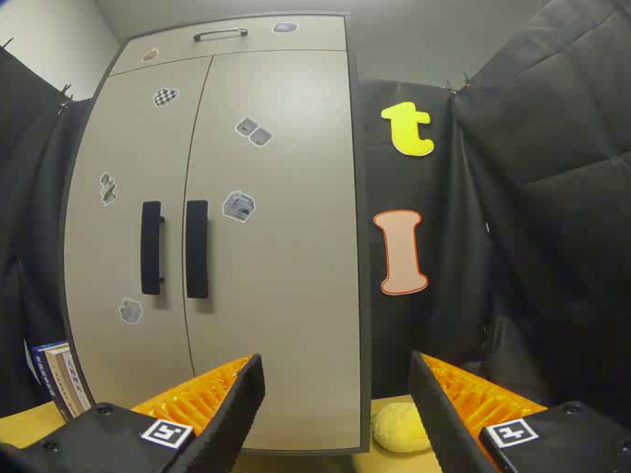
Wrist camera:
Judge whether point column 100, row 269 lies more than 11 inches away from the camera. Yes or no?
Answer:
Yes
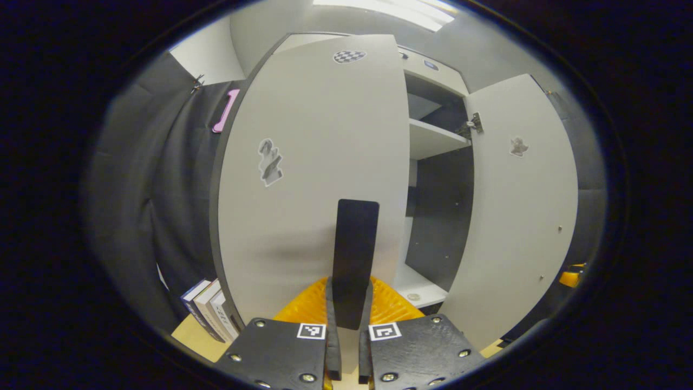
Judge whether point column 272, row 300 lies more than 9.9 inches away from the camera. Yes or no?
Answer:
No
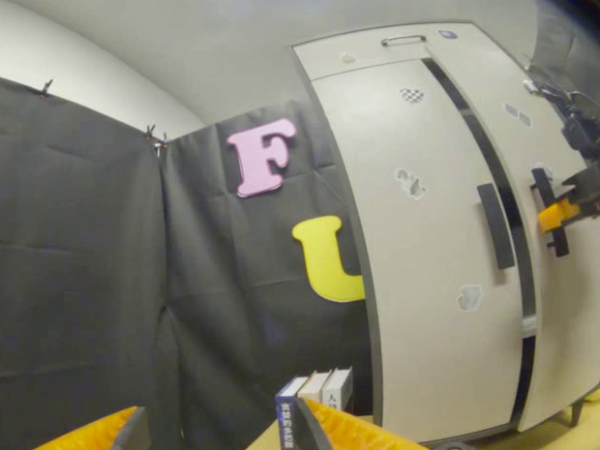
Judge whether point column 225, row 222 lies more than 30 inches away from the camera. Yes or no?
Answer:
Yes
